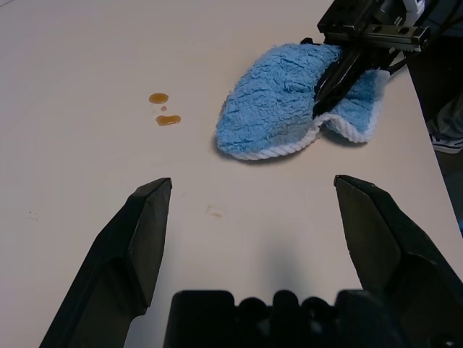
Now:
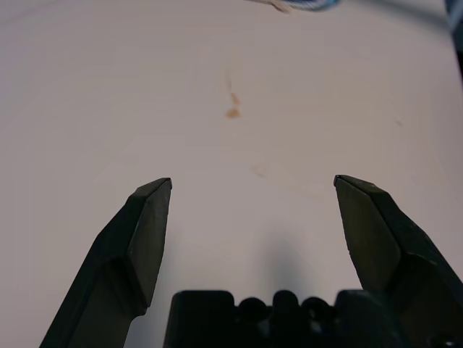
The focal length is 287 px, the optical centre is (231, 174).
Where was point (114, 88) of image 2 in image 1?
[54, 115]
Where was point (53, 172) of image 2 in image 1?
out of view
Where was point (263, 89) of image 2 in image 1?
[216, 100]
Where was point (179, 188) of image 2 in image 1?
hidden
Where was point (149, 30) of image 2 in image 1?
[90, 46]
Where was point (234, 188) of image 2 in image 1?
[192, 214]
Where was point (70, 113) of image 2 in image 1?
[4, 150]
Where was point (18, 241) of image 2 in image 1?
out of view
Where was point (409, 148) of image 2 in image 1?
[366, 148]
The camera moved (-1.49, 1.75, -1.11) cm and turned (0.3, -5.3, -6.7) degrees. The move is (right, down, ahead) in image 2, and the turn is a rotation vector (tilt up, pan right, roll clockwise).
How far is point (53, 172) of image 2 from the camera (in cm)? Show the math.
Same point in image 1: out of view, so can't triangulate
Estimated depth ≈ 22.7 cm
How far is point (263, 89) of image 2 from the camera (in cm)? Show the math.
Same point in image 1: (216, 100)
Lens distortion: small
With the camera's turn undone = (216, 100) rotated by (-0.3, 5.3, 6.7) degrees = (251, 102)
Parallax in y = 102 − 89 = 13 px
Pixels from centre = 102 − 174 = -72 px
Depth = (focal length × move down − pixels from centre × move ahead) ÷ parallax = (287 × 1.75 − (-72) × (-1.11)) ÷ 13 = (502.25 − 79.92) ÷ 13 = 422.33 ÷ 13 = 32.5 cm
